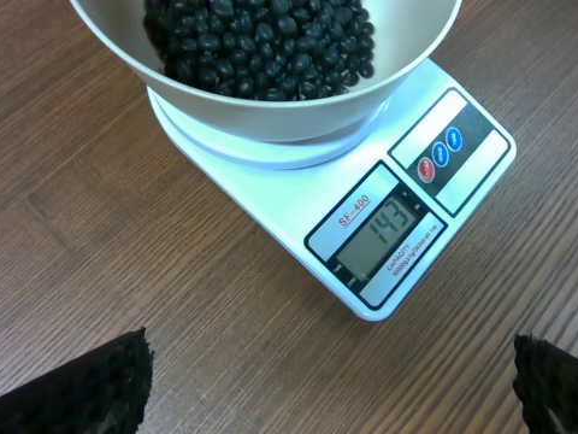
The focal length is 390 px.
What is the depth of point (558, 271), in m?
0.251
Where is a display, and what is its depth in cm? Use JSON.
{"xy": [390, 223], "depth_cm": 22.3}
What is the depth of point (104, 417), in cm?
8.1
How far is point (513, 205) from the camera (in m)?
0.259
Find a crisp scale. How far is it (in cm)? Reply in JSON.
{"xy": [366, 194], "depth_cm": 22.3}
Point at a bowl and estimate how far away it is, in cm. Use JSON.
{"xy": [411, 22], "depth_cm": 20.5}
